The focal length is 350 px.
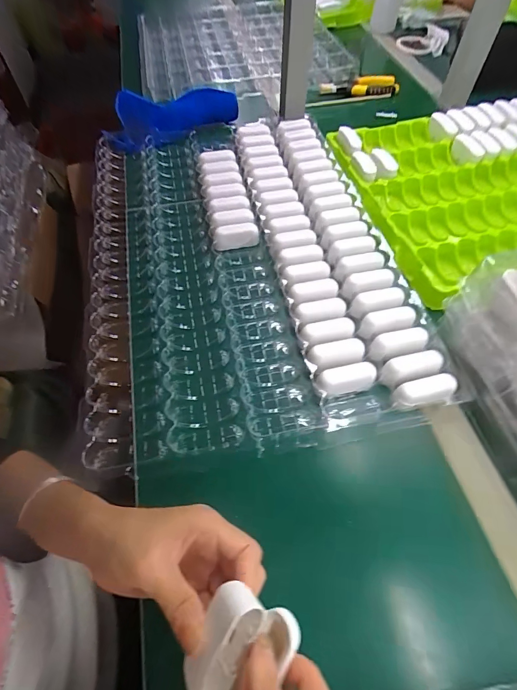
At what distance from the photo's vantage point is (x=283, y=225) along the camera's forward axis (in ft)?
1.605

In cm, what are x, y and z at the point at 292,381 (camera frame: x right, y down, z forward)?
(3.8, 4.1, 39.2)

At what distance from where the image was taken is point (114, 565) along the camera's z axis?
230 millimetres

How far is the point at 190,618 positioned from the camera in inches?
8.34

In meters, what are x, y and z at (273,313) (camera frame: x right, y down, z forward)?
(0.018, -0.039, 0.443)

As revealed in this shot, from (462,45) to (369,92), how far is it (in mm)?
176

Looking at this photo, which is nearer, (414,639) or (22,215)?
(414,639)

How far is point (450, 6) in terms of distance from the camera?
101.6 cm

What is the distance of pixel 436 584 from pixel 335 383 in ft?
0.974

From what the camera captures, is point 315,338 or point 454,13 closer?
point 315,338

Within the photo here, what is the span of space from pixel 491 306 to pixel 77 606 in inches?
20.04

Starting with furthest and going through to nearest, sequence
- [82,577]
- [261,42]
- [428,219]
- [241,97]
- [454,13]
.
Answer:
[454,13] > [261,42] > [241,97] > [428,219] > [82,577]

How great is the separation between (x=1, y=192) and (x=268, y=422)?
925 millimetres

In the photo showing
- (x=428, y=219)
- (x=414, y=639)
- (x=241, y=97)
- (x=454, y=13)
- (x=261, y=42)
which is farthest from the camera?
(x=454, y=13)

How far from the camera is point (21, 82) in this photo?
77.71 inches

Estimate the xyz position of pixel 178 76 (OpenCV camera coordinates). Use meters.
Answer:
(-0.172, -0.577, 0.761)

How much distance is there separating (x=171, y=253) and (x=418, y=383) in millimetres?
353

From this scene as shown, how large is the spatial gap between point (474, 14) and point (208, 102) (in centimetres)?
46.9

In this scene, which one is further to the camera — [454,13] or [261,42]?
[454,13]

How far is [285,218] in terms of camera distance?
0.494 metres

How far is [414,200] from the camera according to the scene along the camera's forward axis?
1.886 feet

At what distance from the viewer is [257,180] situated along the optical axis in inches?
21.50

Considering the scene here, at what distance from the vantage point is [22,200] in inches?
36.82
